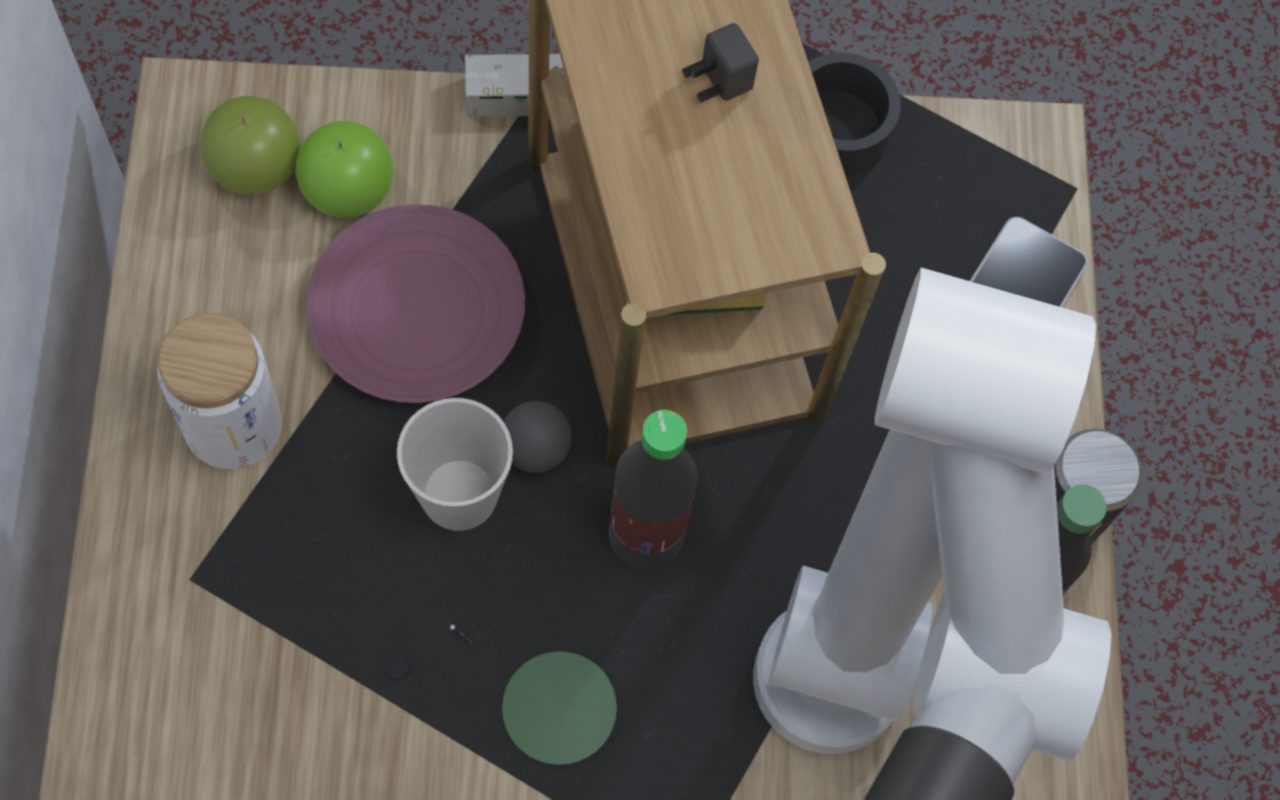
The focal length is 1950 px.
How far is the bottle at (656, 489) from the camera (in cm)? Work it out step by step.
Actual size ~ 5.8 cm
Edges: (615, 480), (693, 498)
Apparent size = sqrt((693 - 615)**2 + (498 - 480)**2) = 80 px
Depth = focal length * actual size / apparent size = 1950 * 5.8 / 80 = 141.4 cm
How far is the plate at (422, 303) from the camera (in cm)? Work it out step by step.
Actual size ~ 17.6 cm
Edges: (307, 296), (523, 310)
Apparent size = sqrt((523 - 307)**2 + (310 - 296)**2) = 216 px
Depth = focal length * actual size / apparent size = 1950 * 17.6 / 216 = 158.9 cm
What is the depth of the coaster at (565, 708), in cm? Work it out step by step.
Actual size ~ 8.7 cm
Edges: (502, 708), (616, 708)
Apparent size = 616 - 502 = 114 px
Depth = focal length * actual size / apparent size = 1950 * 8.7 / 114 = 148.8 cm
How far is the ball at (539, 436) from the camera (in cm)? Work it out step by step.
Actual size ~ 5.6 cm
Edges: (532, 401), (546, 470)
Apparent size = sqrt((546 - 532)**2 + (470 - 401)**2) = 70 px
Depth = focal length * actual size / apparent size = 1950 * 5.6 / 70 = 156.0 cm
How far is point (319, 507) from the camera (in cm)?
154.8
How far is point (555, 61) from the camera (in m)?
1.668
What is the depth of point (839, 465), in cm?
158.4
